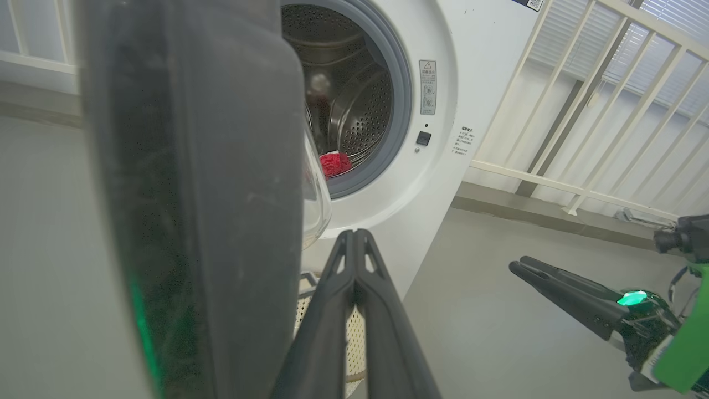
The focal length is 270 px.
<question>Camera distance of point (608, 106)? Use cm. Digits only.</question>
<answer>123.1</answer>
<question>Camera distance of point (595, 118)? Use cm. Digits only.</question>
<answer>128.0</answer>
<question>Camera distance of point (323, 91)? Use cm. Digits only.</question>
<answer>69.9</answer>
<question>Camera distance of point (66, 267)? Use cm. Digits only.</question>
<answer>57.4</answer>
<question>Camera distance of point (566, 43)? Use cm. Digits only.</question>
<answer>113.2</answer>
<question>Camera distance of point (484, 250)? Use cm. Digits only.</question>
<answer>103.9</answer>
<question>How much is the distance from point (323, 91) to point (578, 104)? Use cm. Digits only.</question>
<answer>128.9</answer>
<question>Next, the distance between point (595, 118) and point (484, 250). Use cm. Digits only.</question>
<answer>94.4</answer>
